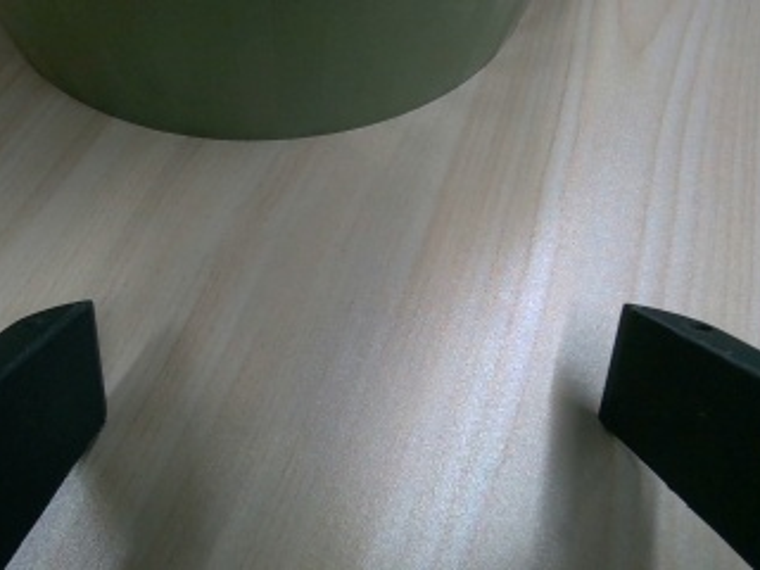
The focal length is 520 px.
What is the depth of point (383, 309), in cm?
10.7
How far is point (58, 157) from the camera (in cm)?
12.4
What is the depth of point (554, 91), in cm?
13.5
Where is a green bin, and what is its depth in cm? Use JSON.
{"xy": [255, 60], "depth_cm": 9.5}
